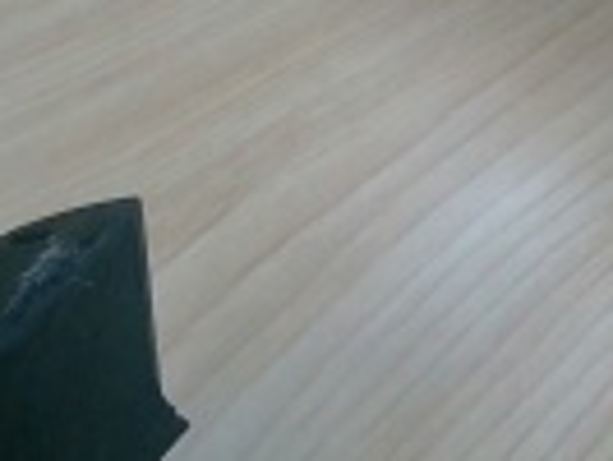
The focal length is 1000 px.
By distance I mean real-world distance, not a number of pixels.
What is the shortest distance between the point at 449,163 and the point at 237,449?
7.5 cm

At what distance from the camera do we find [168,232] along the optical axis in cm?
20.7

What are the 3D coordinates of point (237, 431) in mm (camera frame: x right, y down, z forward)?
(-11, 35, 183)

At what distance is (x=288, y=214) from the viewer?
0.208 meters

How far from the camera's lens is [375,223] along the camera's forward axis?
0.675 feet

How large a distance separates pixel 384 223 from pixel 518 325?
35 mm

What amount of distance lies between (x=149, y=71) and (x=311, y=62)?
35 mm

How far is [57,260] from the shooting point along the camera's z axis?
0.293ft

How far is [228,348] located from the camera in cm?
19.2

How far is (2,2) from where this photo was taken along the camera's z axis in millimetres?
246

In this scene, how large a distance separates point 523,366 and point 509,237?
29 mm

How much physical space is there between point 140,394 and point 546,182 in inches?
5.20

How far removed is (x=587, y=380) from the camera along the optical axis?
0.184 m

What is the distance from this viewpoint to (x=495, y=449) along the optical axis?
0.177 metres

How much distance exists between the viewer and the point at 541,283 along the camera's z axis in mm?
196

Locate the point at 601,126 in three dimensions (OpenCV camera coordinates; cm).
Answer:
(6.6, -2.3, 21.8)

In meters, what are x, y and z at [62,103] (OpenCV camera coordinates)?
(-0.051, -0.027, 0.227)
